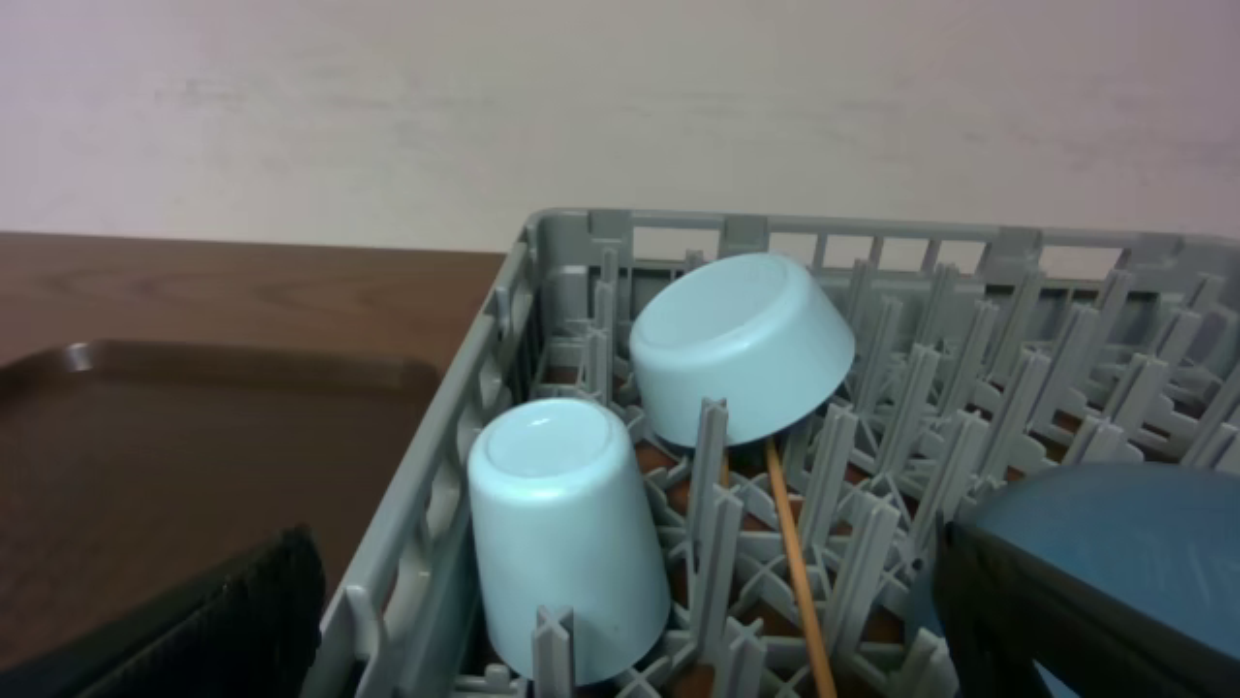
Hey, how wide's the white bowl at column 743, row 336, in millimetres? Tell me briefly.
It's about 101 millimetres across.
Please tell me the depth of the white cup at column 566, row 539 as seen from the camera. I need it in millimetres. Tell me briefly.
199 millimetres, roughly.
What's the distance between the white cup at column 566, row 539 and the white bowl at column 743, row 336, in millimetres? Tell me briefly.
Somewhere around 127 millimetres.
